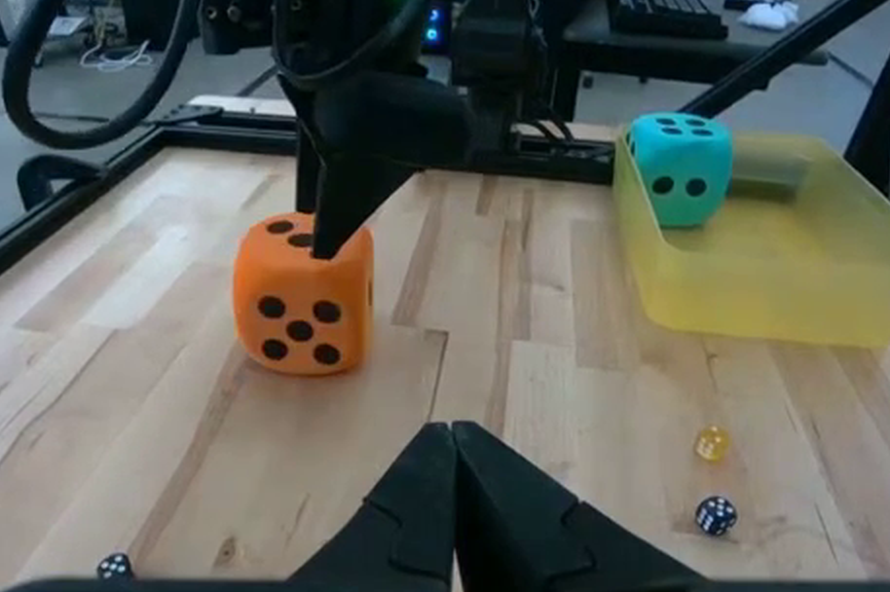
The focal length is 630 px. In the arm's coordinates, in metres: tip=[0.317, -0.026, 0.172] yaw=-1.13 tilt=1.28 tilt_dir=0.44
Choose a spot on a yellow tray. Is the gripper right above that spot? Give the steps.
Yellow tray: pixel (857, 281)
Going straight down, the gripper lands: below the image
Gap right in the image ≈ 0.290 m
Gap up in the image ≈ 0.271 m
Image right, in the arm's axes = (cos(yaw), sin(yaw)) = (cos(-1.13), sin(-1.13)) = (0.427, -0.904)
Image up, in the arm's axes = (-sin(yaw), cos(yaw)) = (0.904, 0.427)
Move = gap right · image right + gap up · image up = 0.290 · (0.427, -0.904) + 0.271 · (0.904, 0.427) = (0.369, -0.146) m
New position = tip + move = (0.317, -0.026) + (0.369, -0.146) = (0.686, -0.172) m
Distance to move = √(0.369² + (-0.146)²) = 0.397 m
Lined up (within 0.02 m)? 0.397 ≥ 0.02, so no
